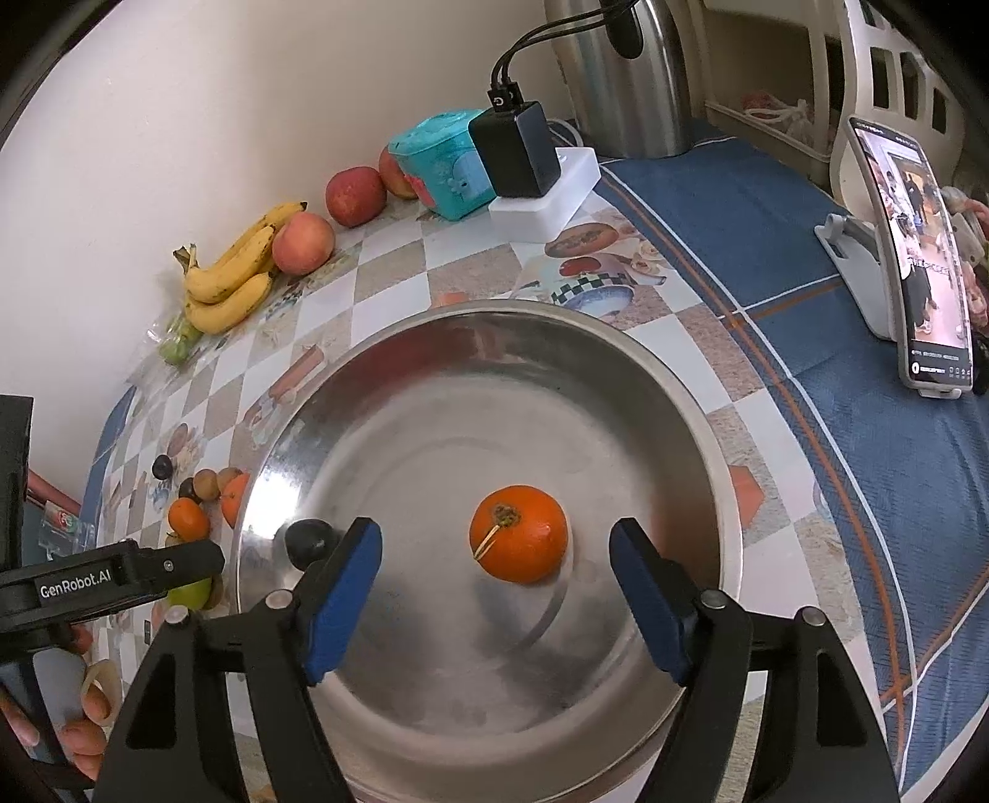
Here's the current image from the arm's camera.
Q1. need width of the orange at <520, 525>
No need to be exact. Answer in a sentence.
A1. The width across the orange at <520, 525> works out to 36 mm.

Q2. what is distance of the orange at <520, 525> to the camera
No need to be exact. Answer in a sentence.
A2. Seen from the camera, the orange at <520, 525> lies at a depth of 126 mm.

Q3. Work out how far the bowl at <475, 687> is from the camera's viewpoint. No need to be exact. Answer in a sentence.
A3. From where the picture was taken, the bowl at <475, 687> is about 130 mm away.

